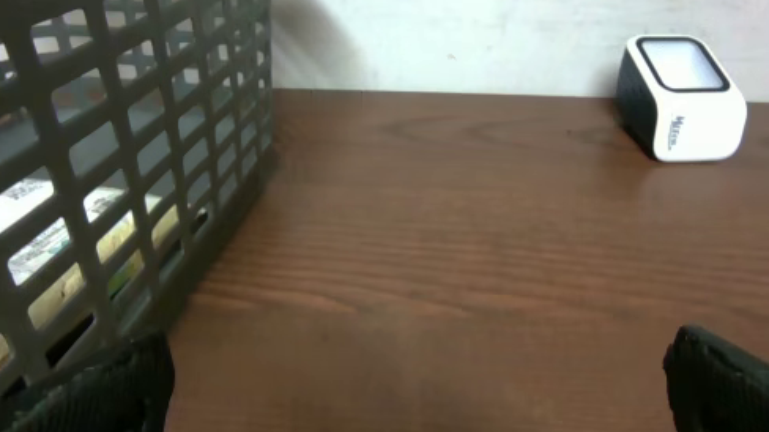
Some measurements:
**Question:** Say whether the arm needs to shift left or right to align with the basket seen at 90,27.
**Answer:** left

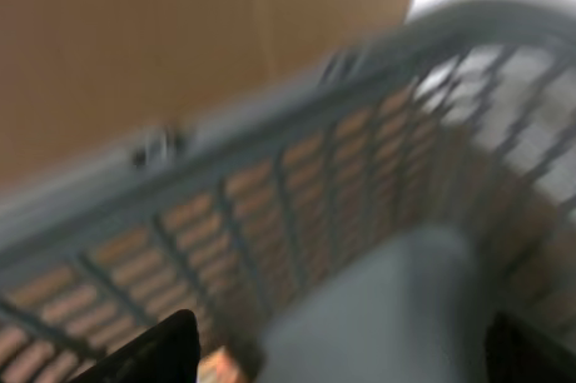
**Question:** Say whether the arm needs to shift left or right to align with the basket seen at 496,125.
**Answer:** right

